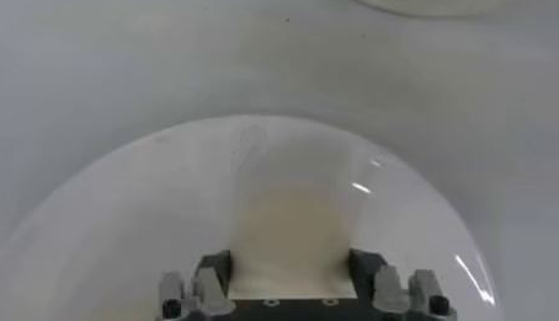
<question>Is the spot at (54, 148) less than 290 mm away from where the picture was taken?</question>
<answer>yes</answer>
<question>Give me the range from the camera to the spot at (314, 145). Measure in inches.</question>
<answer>about 9.0 in</answer>
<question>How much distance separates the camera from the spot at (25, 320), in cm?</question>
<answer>about 19.8 cm</answer>
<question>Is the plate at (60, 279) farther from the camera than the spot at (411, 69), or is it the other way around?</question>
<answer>the spot at (411, 69)</answer>
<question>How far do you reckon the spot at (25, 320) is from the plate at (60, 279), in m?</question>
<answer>about 0.025 m</answer>
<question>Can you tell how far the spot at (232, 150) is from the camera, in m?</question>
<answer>about 0.220 m</answer>
